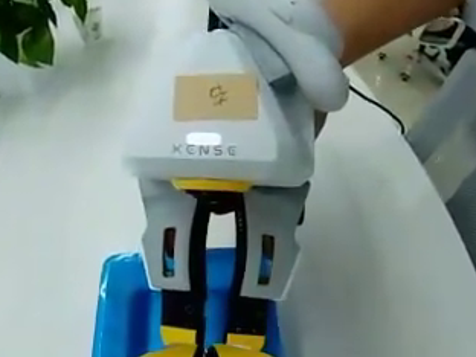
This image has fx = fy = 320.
- How long is the tan sticker? Give it in centimetres.
= 2.5
- Which is more close to camera, the tan sticker or the blue container?
= tan sticker
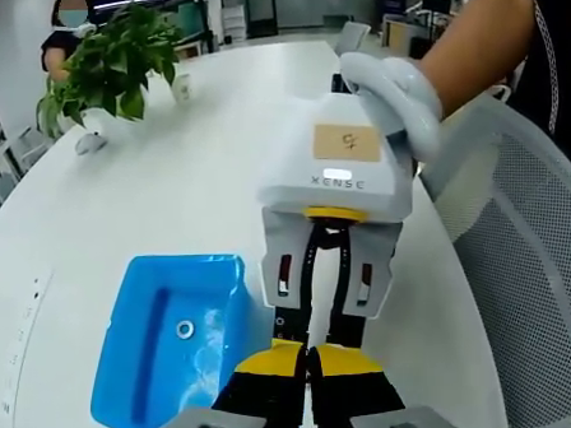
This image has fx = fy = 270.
- Which is more close to camera, the blue container or the tan sticker?
= tan sticker
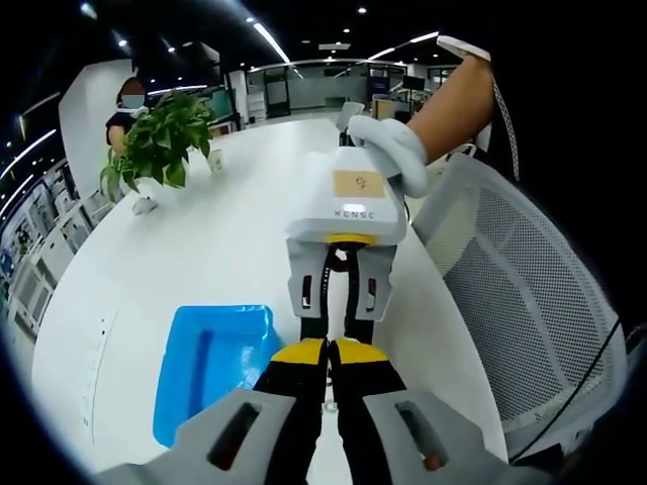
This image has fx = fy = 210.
- Which is more close to camera, the potted plant or the blue container?
= blue container
